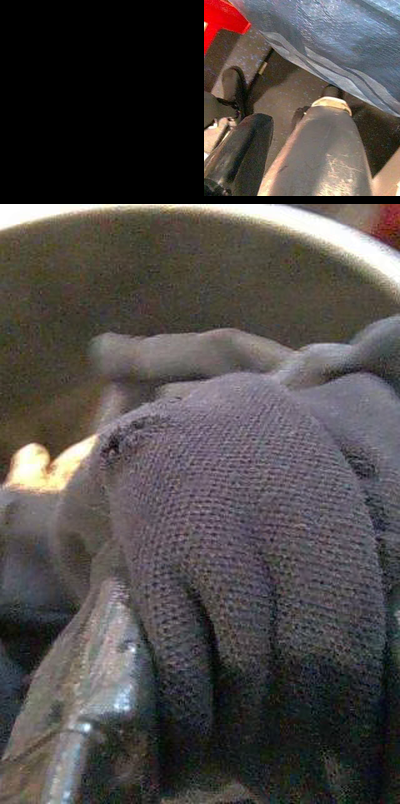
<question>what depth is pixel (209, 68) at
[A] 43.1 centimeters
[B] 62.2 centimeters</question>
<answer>[B]</answer>
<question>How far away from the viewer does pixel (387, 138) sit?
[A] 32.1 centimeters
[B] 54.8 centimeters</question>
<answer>[B]</answer>
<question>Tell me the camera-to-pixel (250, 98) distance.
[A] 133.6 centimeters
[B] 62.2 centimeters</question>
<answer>[B]</answer>
